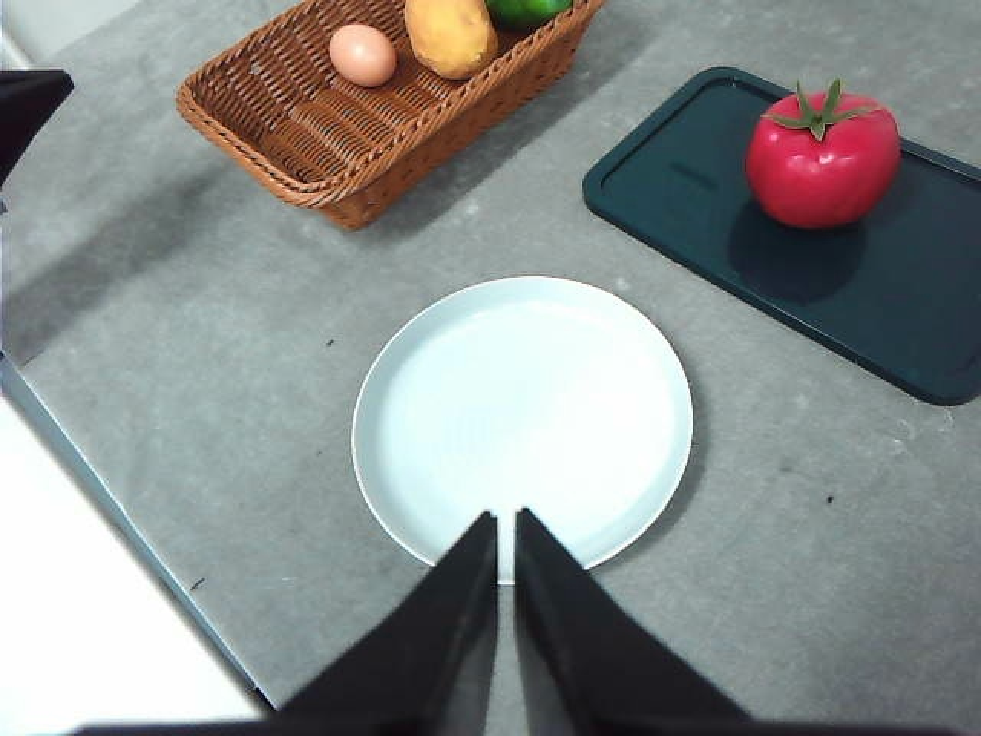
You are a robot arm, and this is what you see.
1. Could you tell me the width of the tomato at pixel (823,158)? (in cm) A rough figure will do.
8
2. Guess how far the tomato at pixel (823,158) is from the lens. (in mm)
376
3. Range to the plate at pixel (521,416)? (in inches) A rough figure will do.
15
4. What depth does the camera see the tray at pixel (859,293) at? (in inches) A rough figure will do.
16
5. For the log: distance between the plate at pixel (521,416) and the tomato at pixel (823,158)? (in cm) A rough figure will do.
22
